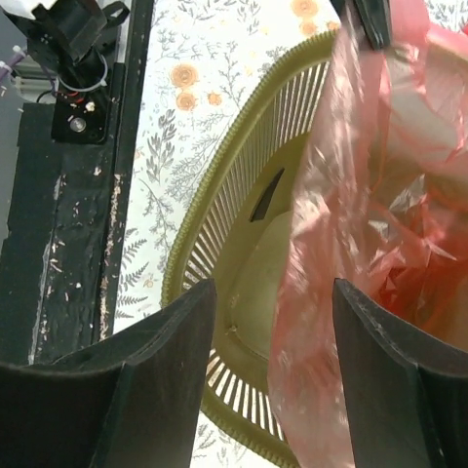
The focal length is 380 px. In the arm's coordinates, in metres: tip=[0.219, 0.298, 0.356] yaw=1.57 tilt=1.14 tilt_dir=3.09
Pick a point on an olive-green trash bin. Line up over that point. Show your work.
Olive-green trash bin: pixel (264, 148)
Where the gripper would land: (273, 287)
Offset right in the picture ≈ 0.002 m
Offset up in the picture ≈ 0.109 m
Picture right, in the arm's axes = (cos(yaw), sin(yaw)) = (cos(1.57), sin(1.57)) = (0.001, 1.000)
Picture up, in the arm's axes = (-sin(yaw), cos(yaw)) = (-1.000, 0.001)
Move = offset right × picture right + offset up × picture up = 0.002 × (0.001, 1.000) + 0.109 × (-1.000, 0.001) = (-0.109, 0.002) m
Target = tip + move = (0.219, 0.298) + (-0.109, 0.002) = (0.110, 0.300) m
Distance to move = √((-0.109)² + 0.002²) = 0.109 m
Lined up before moving (within 0.02 m)? 0.109 ≥ 0.02, so no
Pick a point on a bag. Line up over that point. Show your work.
Bag: pixel (440, 195)
Where the gripper would land: (273, 287)
Offset right in the picture ≈ 0.114 m
Offset up in the picture ≈ 0.071 m
Picture right, in the arm's axes = (cos(yaw), sin(yaw)) = (cos(1.57), sin(1.57)) = (0.001, 1.000)
Picture up, in the arm's axes = (-sin(yaw), cos(yaw)) = (-1.000, 0.001)
Move = offset right × picture right + offset up × picture up = 0.114 × (0.001, 1.000) + 0.071 × (-1.000, 0.001) = (-0.071, 0.114) m
Target = tip + move = (0.219, 0.298) + (-0.071, 0.114) = (0.148, 0.412) m
Distance to move = √((-0.071)² + 0.114²) = 0.134 m
Lined up before moving (within 0.02 m)? 0.134 ≥ 0.02, so no
